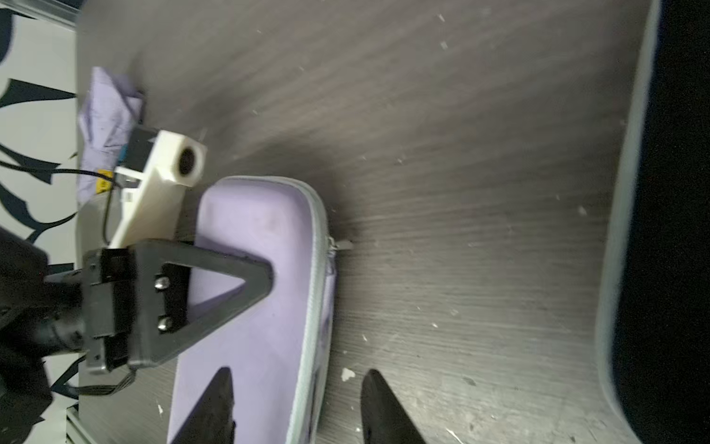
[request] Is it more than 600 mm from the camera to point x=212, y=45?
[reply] no
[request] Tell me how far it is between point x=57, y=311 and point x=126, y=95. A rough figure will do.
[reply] 289 mm
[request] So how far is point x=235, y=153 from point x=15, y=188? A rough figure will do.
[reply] 572 mm
